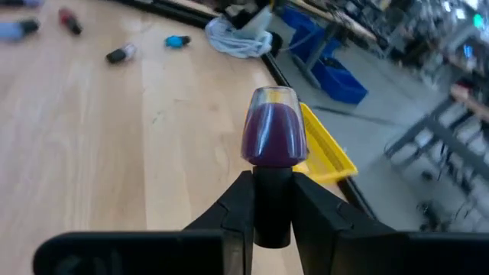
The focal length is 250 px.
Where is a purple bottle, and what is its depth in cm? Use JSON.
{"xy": [273, 147], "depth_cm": 9.0}
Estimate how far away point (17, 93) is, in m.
0.280
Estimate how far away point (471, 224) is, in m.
2.089
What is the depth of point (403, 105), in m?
4.065
